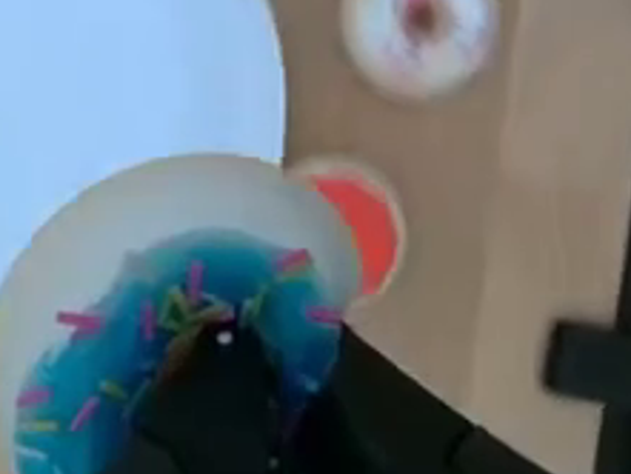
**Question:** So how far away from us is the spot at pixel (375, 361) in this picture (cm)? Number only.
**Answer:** 9.3

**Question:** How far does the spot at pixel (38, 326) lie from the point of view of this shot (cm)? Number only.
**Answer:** 9.5

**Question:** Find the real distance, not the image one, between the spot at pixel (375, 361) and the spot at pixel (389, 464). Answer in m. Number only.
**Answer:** 0.022

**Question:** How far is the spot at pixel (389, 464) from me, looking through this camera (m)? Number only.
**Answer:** 0.071

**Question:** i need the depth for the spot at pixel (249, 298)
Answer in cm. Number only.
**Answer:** 9.5

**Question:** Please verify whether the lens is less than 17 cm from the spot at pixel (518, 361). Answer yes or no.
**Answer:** no

